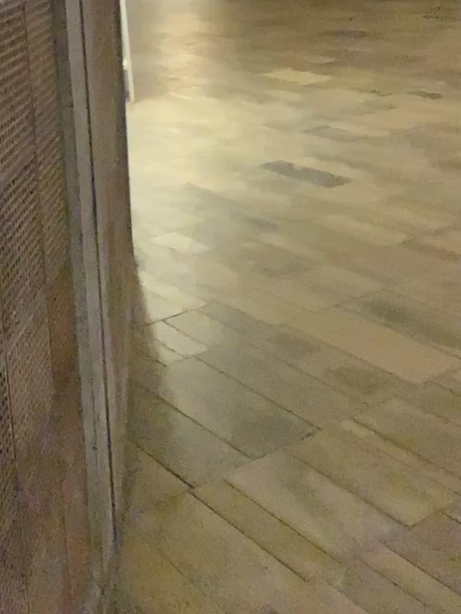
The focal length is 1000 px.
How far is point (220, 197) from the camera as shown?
15.7 feet

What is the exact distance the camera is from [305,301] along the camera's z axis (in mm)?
3723

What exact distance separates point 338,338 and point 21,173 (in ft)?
6.67

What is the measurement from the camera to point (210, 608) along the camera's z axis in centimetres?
223

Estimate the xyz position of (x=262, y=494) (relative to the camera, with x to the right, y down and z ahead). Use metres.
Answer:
(0.08, 0.47, 2.61)

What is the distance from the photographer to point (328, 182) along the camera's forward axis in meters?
4.97

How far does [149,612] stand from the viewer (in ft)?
7.27

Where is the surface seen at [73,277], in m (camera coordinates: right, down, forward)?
(-0.30, -0.06, 1.93)

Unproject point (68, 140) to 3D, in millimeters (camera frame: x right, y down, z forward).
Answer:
(-300, -308, 1831)

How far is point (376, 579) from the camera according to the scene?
91.0 inches

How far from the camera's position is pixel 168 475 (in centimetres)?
268

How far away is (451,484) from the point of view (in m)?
2.64

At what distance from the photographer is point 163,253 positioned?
13.6 ft
